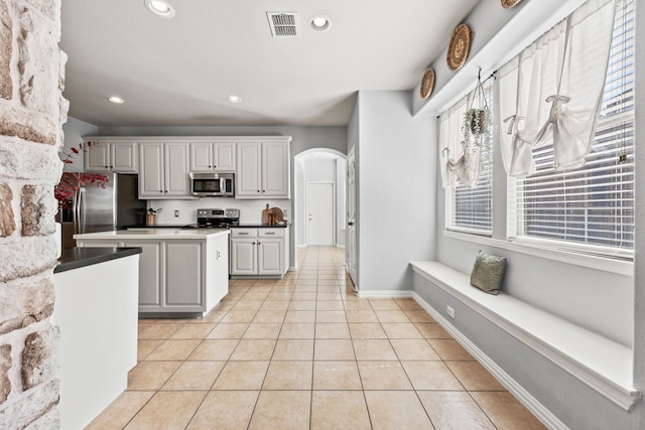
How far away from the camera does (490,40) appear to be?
2.10 metres

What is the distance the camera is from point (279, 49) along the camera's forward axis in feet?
9.35

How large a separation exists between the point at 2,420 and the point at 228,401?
1.37m

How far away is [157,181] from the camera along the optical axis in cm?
504

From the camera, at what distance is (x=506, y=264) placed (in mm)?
2346

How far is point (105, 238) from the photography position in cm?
277

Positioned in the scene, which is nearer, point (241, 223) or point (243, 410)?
point (243, 410)

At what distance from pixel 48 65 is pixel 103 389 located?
172 centimetres

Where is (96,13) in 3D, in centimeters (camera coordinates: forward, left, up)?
(236, 177, 157)

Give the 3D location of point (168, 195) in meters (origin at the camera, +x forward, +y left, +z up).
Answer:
(5.06, 2.58, 0.32)

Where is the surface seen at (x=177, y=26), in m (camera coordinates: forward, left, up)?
(2.50, 1.20, 1.56)

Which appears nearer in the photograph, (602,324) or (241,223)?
(602,324)

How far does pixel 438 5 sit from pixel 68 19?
9.56 ft

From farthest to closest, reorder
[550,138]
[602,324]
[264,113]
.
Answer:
[264,113], [550,138], [602,324]

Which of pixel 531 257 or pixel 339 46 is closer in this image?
pixel 531 257

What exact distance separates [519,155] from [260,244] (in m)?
3.72

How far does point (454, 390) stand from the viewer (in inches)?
74.2

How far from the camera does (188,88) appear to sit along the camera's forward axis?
12.2ft

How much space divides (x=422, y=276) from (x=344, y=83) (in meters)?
2.43

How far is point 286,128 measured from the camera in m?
5.40

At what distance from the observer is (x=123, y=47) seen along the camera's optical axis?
2.83 metres

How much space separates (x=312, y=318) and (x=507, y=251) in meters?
1.88

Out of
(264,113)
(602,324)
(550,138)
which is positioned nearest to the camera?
(602,324)
